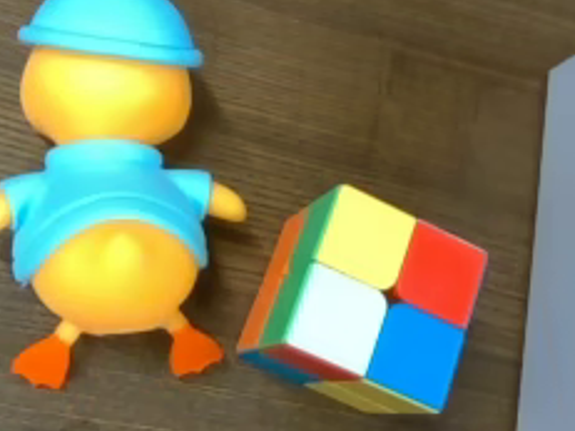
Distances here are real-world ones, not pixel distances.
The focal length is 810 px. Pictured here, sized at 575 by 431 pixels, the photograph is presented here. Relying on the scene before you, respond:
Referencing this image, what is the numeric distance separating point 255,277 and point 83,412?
7.0 centimetres

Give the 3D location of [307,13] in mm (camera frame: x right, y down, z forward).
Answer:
(7, -74, 299)

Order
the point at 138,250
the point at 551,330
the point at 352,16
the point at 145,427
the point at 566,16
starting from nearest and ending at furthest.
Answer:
the point at 138,250
the point at 145,427
the point at 551,330
the point at 352,16
the point at 566,16

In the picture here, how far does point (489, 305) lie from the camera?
296 millimetres

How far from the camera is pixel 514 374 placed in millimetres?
293

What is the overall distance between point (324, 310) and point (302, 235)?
0.032m

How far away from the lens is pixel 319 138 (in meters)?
0.289

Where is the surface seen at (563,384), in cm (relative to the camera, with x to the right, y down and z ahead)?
(8.8, 5.4, 26.7)

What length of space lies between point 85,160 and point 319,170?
92 millimetres

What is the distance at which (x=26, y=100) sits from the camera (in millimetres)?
235

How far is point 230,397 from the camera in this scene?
258 millimetres

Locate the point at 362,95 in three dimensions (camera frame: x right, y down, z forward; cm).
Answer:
(2.6, -4.4, 29.9)

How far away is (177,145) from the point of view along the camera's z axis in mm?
271

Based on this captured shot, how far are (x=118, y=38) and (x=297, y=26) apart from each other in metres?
0.094

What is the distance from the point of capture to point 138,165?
0.228 metres

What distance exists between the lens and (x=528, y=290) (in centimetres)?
30.1

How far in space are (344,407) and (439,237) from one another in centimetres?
7.0

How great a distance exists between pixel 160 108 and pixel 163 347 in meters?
0.076

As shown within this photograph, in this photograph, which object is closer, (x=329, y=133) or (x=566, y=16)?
(x=329, y=133)

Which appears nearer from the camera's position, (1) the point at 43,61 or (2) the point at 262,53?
(1) the point at 43,61

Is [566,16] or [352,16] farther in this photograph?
[566,16]

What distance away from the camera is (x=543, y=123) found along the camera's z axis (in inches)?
12.65

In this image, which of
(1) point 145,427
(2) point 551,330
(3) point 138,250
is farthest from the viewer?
(2) point 551,330
